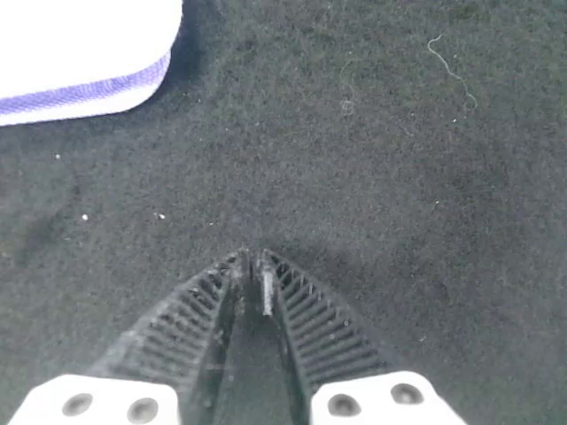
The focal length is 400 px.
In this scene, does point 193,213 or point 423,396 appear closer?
point 423,396

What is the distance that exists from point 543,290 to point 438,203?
5.5 centimetres

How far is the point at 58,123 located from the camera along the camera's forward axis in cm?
15.3

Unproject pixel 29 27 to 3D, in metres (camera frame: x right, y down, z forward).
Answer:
(-0.087, -0.063, 0.140)

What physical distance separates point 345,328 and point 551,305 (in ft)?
0.371

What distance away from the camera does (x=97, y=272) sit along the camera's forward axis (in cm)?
14.9

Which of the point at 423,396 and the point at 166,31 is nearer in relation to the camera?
the point at 423,396

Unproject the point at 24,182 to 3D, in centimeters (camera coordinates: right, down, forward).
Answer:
(-9.4, -0.9, 14.9)

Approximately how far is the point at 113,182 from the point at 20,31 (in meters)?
0.060

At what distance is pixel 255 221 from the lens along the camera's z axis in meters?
0.156

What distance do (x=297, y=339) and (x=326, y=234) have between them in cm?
6.6

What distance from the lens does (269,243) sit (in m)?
0.156

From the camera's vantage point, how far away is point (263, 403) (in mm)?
145

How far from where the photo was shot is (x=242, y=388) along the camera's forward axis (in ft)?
0.467

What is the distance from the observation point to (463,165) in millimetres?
164

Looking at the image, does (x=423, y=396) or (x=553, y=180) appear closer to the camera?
(x=423, y=396)

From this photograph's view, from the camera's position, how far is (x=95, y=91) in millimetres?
145

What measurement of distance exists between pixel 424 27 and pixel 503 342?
13.0 cm

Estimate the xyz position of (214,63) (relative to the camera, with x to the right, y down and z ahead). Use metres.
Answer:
(-0.025, -0.057, 0.158)

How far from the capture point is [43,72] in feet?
0.457

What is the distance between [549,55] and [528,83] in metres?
0.017
